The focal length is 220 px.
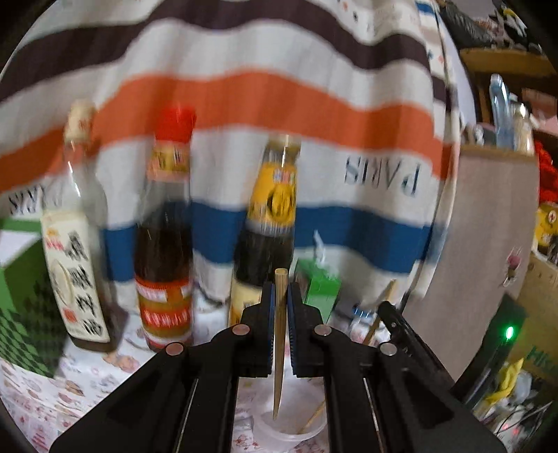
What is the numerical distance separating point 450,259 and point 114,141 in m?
0.463

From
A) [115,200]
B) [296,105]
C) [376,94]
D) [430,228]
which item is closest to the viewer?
[115,200]

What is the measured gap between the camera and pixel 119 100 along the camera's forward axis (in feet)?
0.433

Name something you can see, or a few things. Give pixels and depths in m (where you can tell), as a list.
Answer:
- striped cloth (243, 87): 0.170 m
- patterned cover (52, 393)
- clear plastic cup (289, 432)
- green checkered box (21, 296)
- small green carton (319, 289): 0.244 m
- wooden chopstick (279, 344)

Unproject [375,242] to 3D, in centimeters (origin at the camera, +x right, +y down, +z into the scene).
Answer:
(11.9, 1.2, 24.2)

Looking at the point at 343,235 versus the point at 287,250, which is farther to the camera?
the point at 343,235

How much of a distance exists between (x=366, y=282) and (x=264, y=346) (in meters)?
0.211

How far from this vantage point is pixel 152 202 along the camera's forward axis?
16.3cm

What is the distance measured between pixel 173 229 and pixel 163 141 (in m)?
0.079

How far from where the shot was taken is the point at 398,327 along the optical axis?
0.422ft

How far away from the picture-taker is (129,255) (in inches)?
7.03

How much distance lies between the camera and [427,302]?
0.954 ft

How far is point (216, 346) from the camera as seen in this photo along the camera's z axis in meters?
0.071

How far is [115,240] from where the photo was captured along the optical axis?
0.556ft

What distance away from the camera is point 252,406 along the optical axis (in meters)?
0.201

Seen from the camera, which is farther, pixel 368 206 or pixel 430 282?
pixel 430 282

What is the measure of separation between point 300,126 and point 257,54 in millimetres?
93

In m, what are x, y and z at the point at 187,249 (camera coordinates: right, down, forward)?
(-0.086, 0.016, 0.193)
